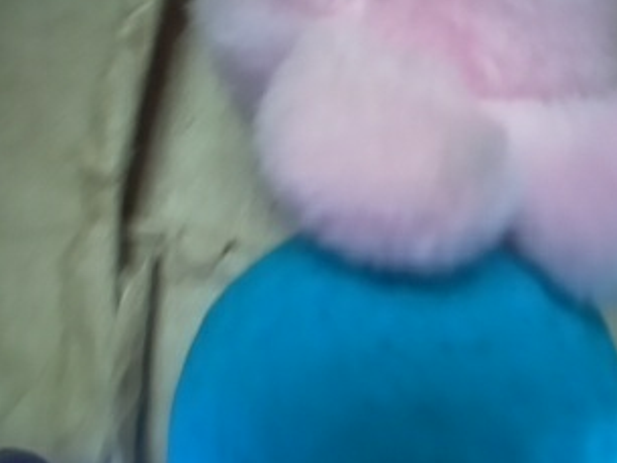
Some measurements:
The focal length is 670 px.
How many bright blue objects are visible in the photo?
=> There is one bright blue object visible.
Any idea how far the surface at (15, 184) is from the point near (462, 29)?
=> approx. 2.2 in
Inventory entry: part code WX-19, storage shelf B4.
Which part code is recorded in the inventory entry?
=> The recorded part code is WX-19.
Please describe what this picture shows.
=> The picture is a blurry close-up of a fluffy pink item beside a smooth, rounded blue object, with a worn tan surface resembling cardboard on the left.
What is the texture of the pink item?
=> Soft and fluffy
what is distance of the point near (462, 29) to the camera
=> approx. 2.0 in
